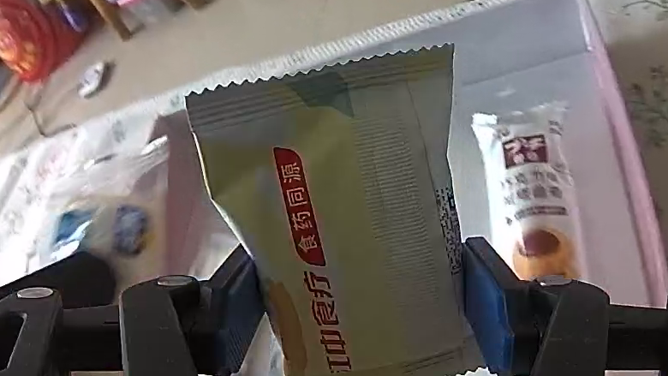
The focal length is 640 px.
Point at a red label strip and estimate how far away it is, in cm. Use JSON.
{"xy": [300, 207], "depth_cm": 12.2}
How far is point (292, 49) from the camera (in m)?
1.035
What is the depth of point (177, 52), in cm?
121.4
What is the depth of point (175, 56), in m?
1.207
